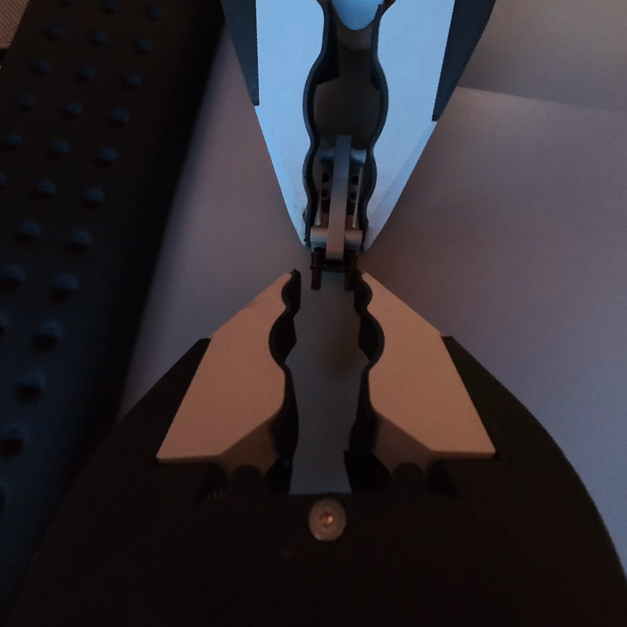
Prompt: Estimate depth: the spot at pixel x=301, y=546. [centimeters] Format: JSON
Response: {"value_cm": 4.9}

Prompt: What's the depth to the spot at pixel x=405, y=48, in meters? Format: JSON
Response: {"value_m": 0.107}

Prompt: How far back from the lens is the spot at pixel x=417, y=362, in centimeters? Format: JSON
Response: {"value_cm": 8.4}

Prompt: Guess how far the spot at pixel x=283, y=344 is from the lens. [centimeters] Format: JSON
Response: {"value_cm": 10.5}

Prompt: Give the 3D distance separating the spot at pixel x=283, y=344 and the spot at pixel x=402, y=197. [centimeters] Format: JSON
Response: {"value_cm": 11.3}

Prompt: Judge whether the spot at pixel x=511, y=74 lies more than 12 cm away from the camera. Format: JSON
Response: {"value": true}

